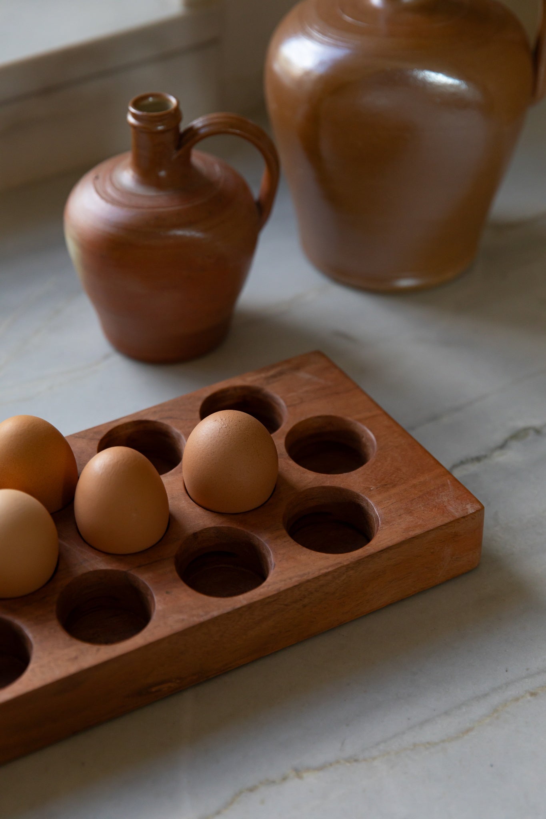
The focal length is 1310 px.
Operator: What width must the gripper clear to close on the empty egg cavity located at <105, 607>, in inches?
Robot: roughly 1.7 in
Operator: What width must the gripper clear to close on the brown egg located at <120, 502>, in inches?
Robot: roughly 1.7 in
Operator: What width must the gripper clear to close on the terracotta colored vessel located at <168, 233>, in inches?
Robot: roughly 4.1 in
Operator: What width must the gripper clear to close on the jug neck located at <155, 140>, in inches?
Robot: roughly 1.0 in
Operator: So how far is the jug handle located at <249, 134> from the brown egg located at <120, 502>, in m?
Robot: roughly 0.240 m
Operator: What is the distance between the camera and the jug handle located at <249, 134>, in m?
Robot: roughly 0.719 m
